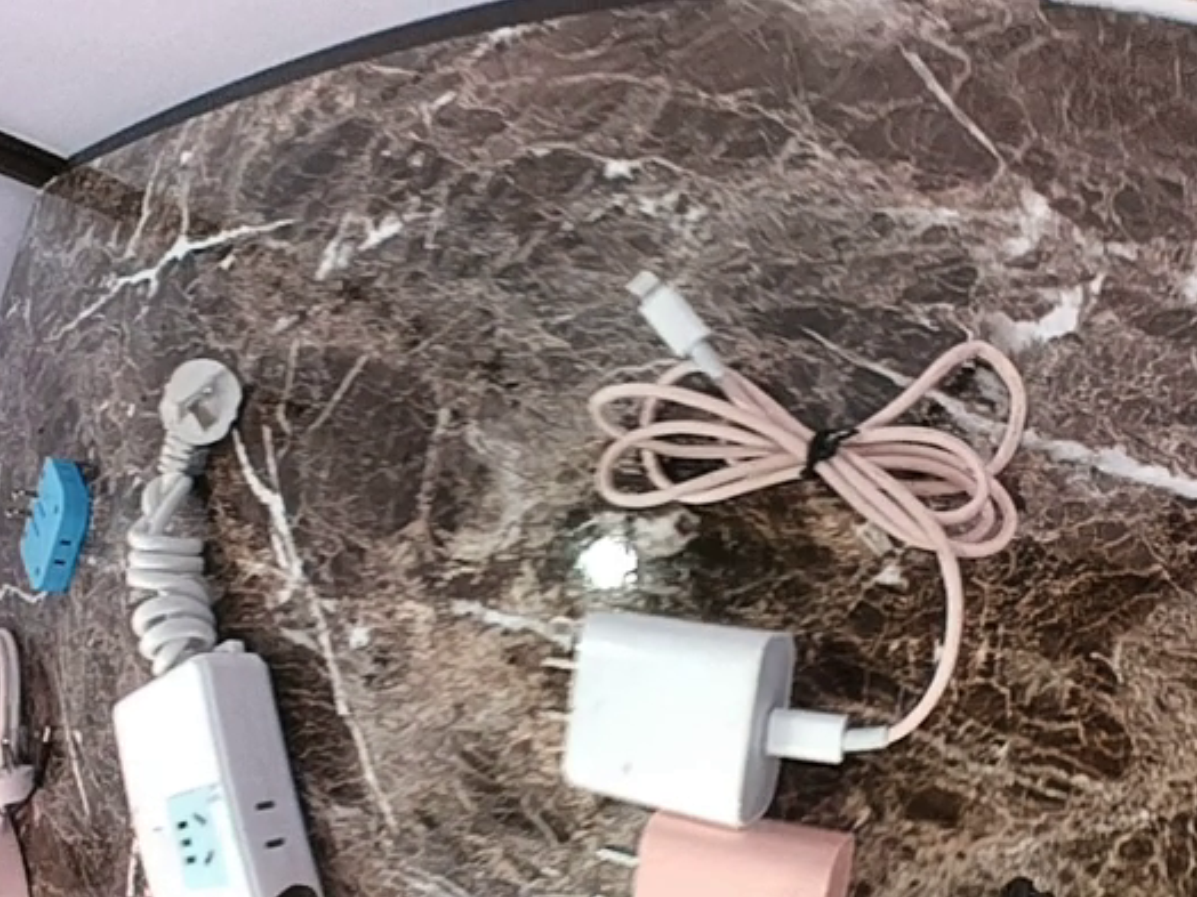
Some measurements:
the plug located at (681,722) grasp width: 40 millimetres
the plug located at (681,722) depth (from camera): 158 millimetres
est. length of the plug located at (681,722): 58 millimetres
